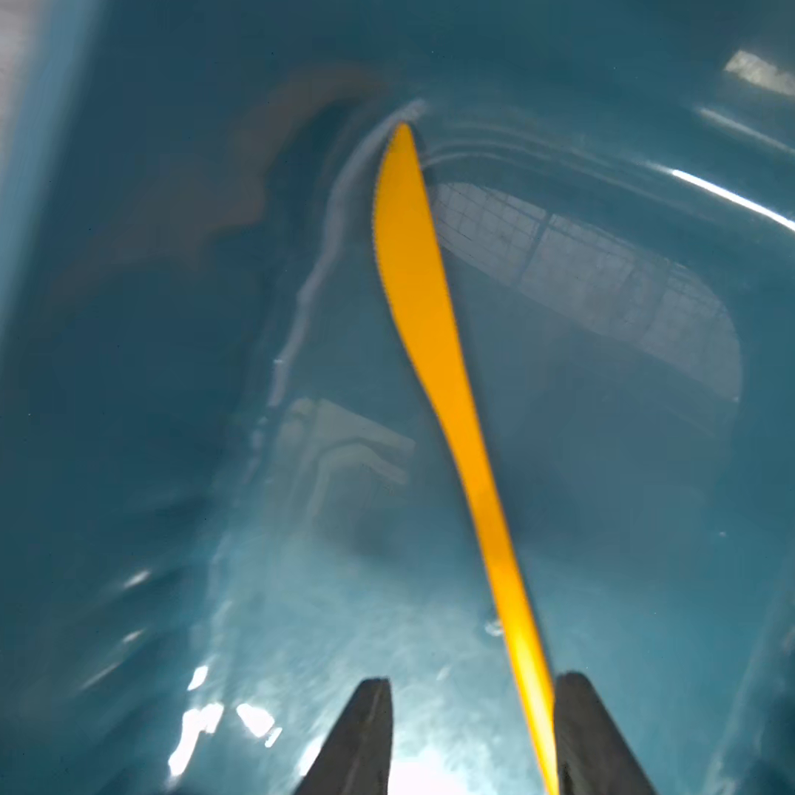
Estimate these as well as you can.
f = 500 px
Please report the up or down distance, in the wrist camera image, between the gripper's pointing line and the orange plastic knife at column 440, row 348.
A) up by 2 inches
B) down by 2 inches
A)
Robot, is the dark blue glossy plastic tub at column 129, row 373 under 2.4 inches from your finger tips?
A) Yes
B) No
B)
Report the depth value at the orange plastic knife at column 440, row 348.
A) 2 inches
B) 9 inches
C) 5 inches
C)
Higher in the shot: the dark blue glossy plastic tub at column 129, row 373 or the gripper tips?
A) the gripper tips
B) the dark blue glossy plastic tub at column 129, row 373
B)
